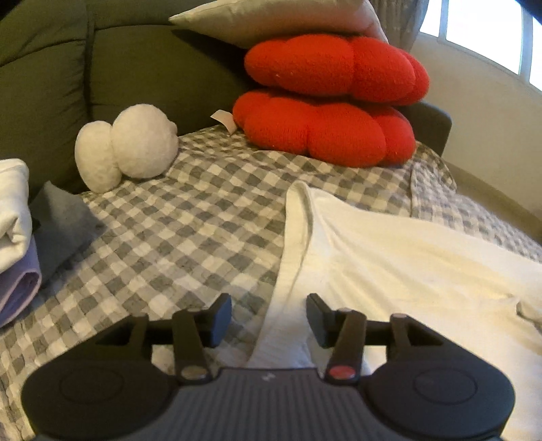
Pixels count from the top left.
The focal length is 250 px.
Q: So how far away from us is the white garment seen at 400,257 in this picture in cm? Format: JSON
A: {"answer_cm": 21.7}
Q: Find the depth of the white plush seen at 125,149. Measure in cm. Format: JSON
A: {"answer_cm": 27.2}
Q: What's the z-distance of the surface at 51,275 from the camera in cm? Format: JSON
A: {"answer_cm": 17.7}
